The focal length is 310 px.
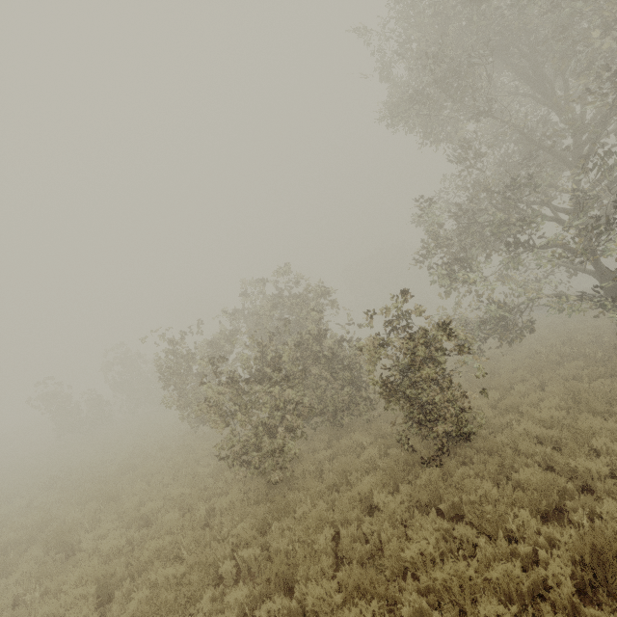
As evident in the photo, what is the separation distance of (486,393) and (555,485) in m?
1.86

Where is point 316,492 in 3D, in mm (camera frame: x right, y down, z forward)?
(199, 4463, 7496)

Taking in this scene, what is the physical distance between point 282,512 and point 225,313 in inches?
380

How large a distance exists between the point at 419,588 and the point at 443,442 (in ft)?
9.66

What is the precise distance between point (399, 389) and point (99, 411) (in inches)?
1174

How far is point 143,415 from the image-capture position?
2877 cm

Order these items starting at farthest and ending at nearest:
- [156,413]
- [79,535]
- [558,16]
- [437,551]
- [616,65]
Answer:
[156,413] → [616,65] → [558,16] → [79,535] → [437,551]

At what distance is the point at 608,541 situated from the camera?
4523 millimetres

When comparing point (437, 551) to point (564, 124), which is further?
point (564, 124)

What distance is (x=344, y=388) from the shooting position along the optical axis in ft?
34.3

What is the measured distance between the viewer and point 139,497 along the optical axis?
10188 millimetres

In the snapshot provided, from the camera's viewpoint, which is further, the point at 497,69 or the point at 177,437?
the point at 177,437

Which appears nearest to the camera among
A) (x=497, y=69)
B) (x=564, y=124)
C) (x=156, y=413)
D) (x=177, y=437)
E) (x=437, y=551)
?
(x=437, y=551)

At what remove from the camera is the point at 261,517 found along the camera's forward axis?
7.26 meters

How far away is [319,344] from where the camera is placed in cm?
1177

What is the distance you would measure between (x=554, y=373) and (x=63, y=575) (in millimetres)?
16042

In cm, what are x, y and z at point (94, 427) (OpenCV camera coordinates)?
(-1825, 1017, 2636)

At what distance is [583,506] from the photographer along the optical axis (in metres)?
5.29

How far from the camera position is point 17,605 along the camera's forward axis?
22.5ft

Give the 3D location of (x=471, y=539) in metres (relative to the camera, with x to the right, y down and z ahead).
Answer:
(2.70, 3.81, 5.09)

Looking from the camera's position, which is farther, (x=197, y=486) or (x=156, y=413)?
(x=156, y=413)
